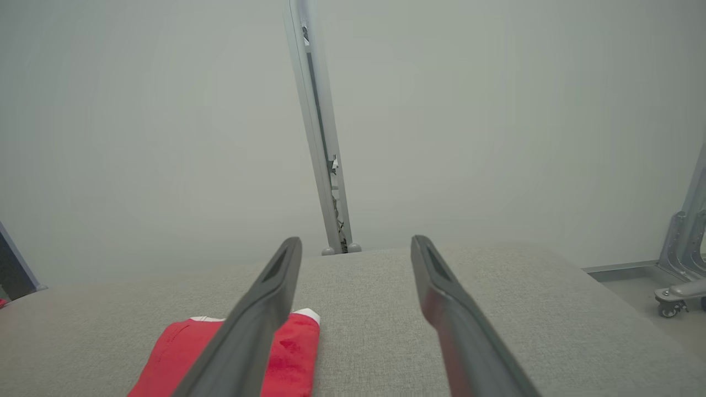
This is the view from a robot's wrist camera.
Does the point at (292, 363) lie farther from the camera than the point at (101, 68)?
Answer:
no
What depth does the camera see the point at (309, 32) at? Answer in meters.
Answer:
around 0.612 m
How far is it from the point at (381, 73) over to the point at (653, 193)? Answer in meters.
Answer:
around 0.791 m
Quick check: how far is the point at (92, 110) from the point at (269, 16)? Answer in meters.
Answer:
around 0.501 m
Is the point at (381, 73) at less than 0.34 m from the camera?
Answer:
no
